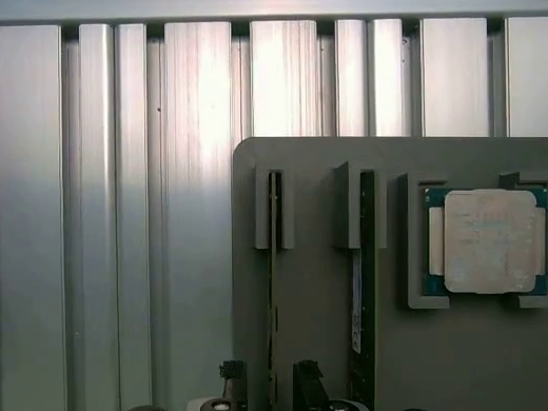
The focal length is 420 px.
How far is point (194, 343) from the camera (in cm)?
19.1
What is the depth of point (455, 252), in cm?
17.0
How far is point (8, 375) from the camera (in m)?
0.192
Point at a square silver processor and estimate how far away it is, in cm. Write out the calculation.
Position in the image: (490, 223)
Edge pixels: (491, 190), (491, 293)
Size in the image = 293 − 190 = 103 px
Physical size ≈ 4.3 cm
Depth = focal length × physical size ÷ size in the image = 420 × 4.3 ÷ 103 = 17.5 cm
